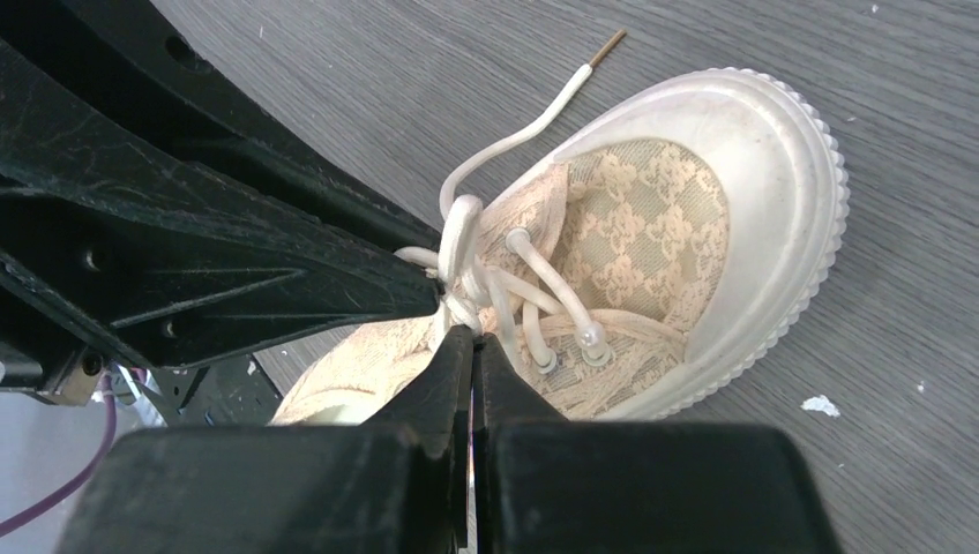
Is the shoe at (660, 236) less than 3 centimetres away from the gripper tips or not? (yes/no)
No.
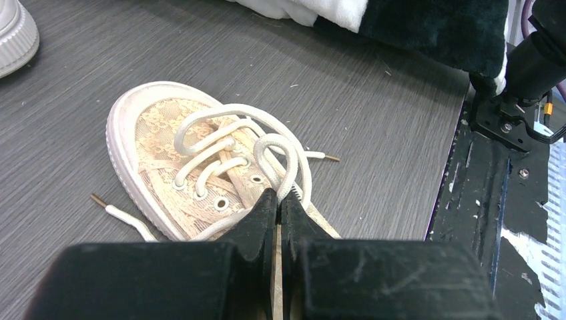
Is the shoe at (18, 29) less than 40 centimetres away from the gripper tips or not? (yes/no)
Yes.
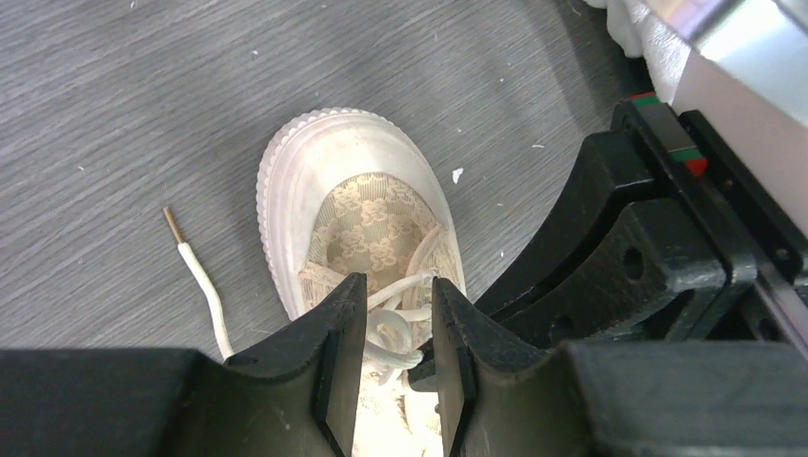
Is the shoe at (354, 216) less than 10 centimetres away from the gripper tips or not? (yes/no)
Yes.
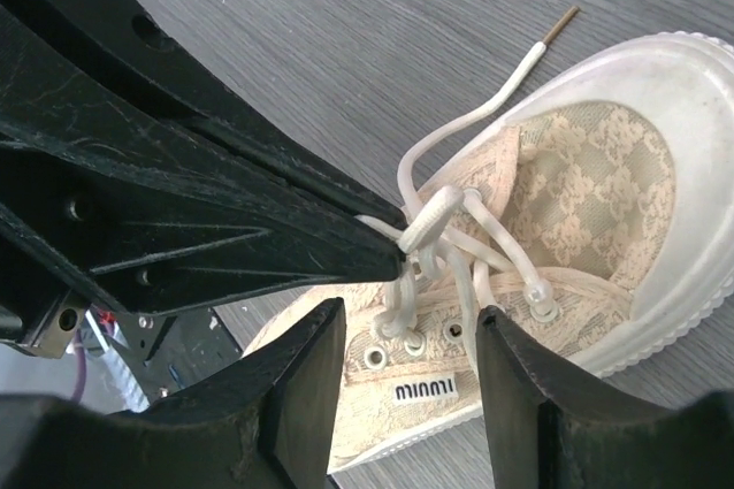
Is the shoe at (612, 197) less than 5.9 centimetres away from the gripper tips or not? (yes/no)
No.
